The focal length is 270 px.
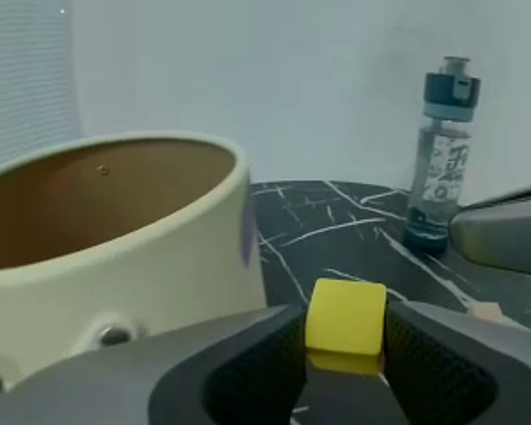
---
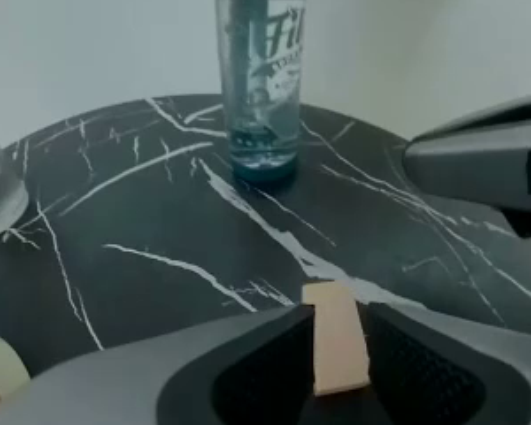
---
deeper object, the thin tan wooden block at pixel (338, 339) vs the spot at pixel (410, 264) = spot at pixel (410, 264)
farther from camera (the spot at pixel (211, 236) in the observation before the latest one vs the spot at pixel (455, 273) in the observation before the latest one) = spot at pixel (455, 273) in the observation before the latest one
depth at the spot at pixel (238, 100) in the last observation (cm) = 21
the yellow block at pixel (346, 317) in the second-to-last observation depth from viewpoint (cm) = 12
